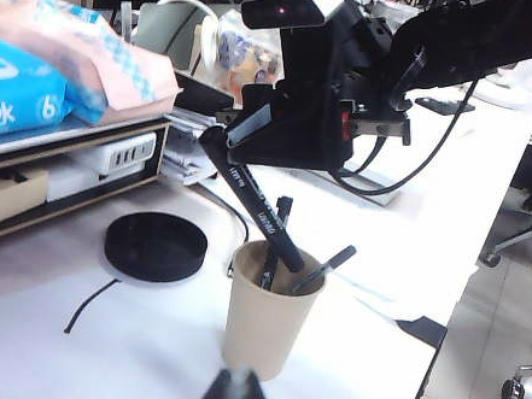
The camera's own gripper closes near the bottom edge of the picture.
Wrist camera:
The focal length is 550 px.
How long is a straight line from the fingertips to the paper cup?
31.3 cm
